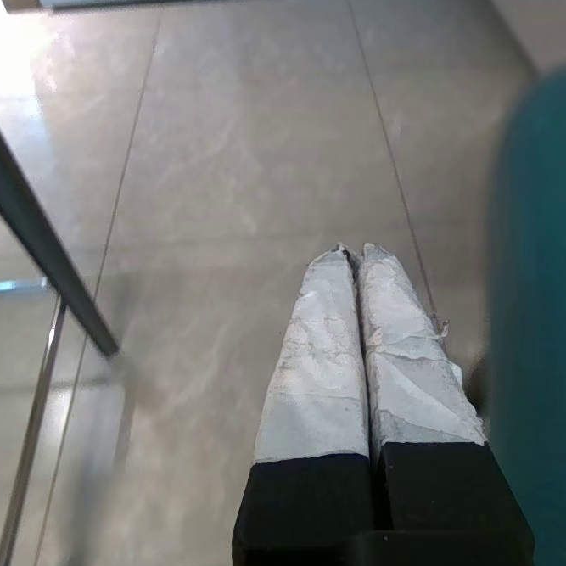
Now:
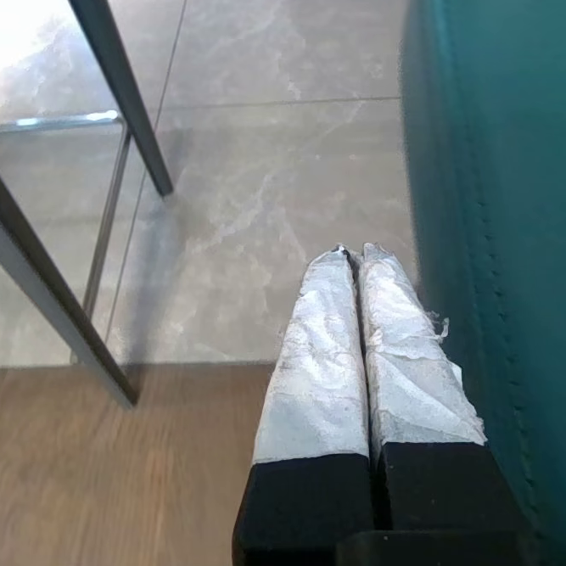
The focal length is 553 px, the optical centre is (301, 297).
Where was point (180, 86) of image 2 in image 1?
[128, 220]
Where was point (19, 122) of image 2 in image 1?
out of view
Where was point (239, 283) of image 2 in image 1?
[193, 467]
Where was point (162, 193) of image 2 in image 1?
[106, 354]
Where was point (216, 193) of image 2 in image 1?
[167, 351]
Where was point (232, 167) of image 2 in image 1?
[183, 318]
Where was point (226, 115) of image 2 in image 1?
[177, 255]
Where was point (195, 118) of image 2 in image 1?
[144, 259]
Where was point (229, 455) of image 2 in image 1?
out of view
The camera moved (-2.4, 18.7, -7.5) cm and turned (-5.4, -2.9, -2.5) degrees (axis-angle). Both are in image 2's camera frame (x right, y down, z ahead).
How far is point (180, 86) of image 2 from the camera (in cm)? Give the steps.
Same point in image 1: (128, 220)
Lens distortion: small
Corrected for the turn = (128, 220) rotated by (5.4, 2.9, 2.5) degrees = (160, 161)
Parallax in y = 161 - 86 = 75 px
Pixels from centre = 161 - 297 = -136 px
Depth = (focal length * move down - pixels from centre * move ahead) / parallax = (553 * 18.7 - (-136) * (-7.5)) / 75 = (10341.1 - 1020) / 75 = 9321.1 / 75 = 124.3 cm
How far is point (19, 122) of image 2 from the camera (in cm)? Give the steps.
Same point in image 1: out of view, so can't triangulate
Depth ≈ 111.1 cm
